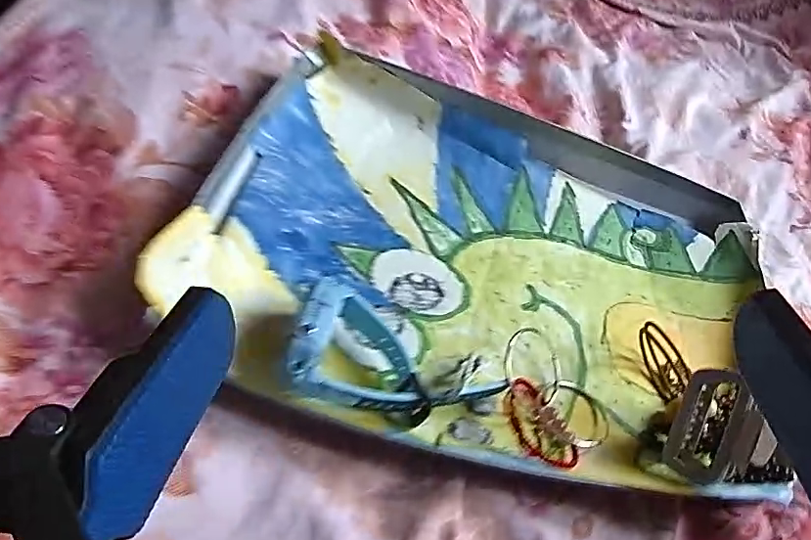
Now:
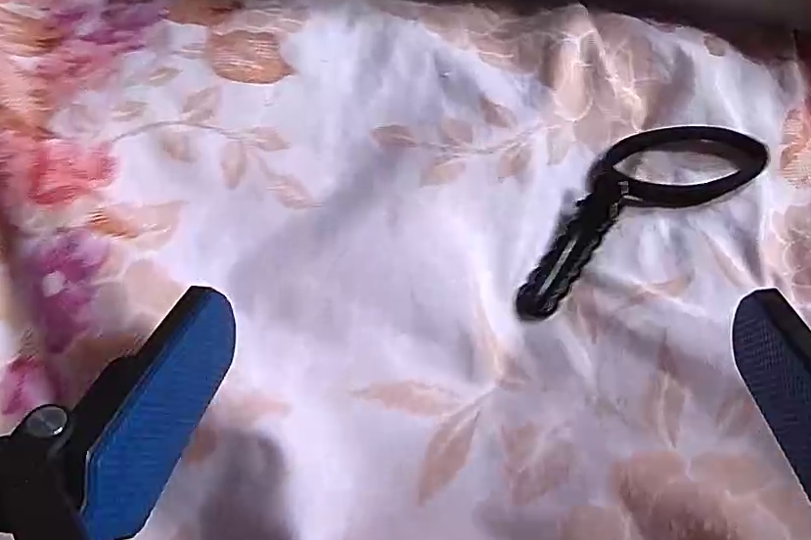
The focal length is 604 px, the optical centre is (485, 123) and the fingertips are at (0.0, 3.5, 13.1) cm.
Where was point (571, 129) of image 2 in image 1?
out of view
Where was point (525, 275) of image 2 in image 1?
out of view
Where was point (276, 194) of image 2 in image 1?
out of view
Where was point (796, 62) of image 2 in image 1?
[674, 528]
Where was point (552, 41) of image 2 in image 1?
[416, 521]
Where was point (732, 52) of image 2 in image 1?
[601, 529]
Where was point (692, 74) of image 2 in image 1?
out of view
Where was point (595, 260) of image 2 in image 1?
out of view
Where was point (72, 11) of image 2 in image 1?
[42, 338]
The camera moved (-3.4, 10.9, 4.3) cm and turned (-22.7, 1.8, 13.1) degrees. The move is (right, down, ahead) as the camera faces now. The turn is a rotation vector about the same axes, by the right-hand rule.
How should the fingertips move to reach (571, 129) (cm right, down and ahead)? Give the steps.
Match in image 1: out of view, so can't triangulate
Depth ≈ 20.8 cm
Right of the camera = (x - centre x) × depth / focal length = (571 - 485) × 20.8 / 604 = 3.0 cm
Down from the camera = (y - centre y) × depth / focal length = (129 - 123) × 20.8 / 604 = 0.2 cm
From the fingertips = (right, down, depth) - fingertips = (3.0, 0.2, 20.8) - (0.0, 3.5, 13.1) = (3.0, -3.3, 7.7) cm
If I closed now, would that point be between the fingertips? no
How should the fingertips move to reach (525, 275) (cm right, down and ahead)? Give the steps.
Match in image 1: out of view, so can't triangulate
Depth ≈ 17.8 cm
Right of the camera = (x - centre x) × depth / focal length = (525 - 485) × 17.8 / 604 = 1.2 cm
Down from the camera = (y - centre y) × depth / focal length = (275 - 123) × 17.8 / 604 = 4.5 cm
From the fingertips = (right, down, depth) - fingertips = (1.2, 4.5, 17.8) - (0.0, 3.5, 13.1) = (1.2, 1.0, 4.7) cm
If I closed now, would that point be between the fingertips? no
